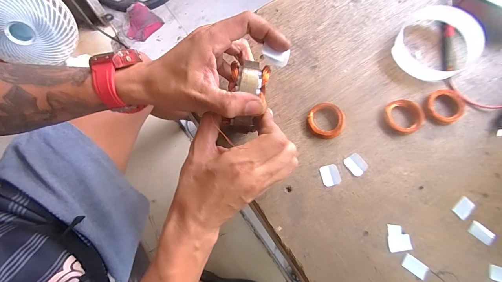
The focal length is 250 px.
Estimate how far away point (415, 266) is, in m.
0.269
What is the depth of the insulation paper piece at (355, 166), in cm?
30.2
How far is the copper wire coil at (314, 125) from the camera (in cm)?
31.2
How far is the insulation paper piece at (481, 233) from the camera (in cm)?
28.4
